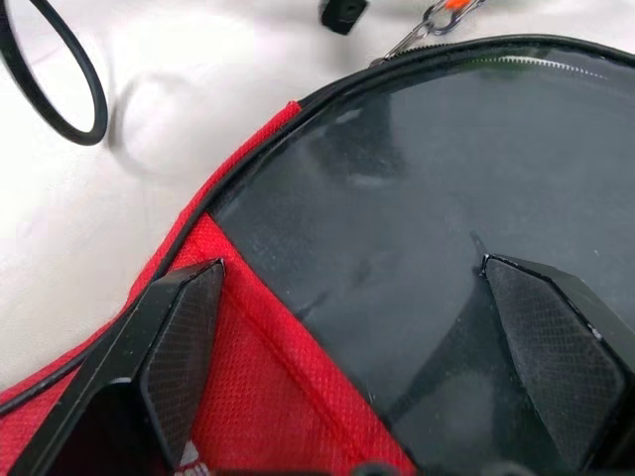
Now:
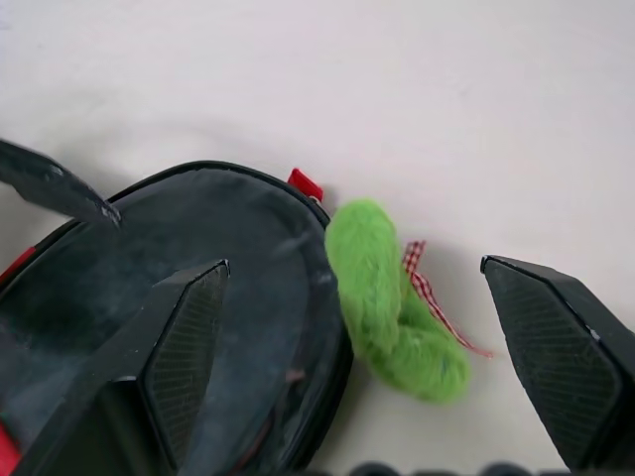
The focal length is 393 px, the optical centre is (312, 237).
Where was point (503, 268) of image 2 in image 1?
on the gripper
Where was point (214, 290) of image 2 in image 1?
on the gripper
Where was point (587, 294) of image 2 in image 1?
on the gripper
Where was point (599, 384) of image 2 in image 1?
on the gripper
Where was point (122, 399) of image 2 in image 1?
on the gripper
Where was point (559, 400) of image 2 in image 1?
on the gripper
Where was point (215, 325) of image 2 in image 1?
on the gripper
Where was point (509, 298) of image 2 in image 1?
on the gripper
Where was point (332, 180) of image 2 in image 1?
out of view
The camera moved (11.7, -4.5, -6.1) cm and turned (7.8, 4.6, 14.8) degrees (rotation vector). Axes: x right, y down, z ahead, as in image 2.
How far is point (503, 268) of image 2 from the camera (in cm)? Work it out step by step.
Match in image 1: it moves with the camera, so can't triangulate
Estimated depth ≈ 9.6 cm
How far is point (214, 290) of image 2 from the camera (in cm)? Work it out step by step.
Match in image 1: it moves with the camera, so can't triangulate
Estimated depth ≈ 9.3 cm
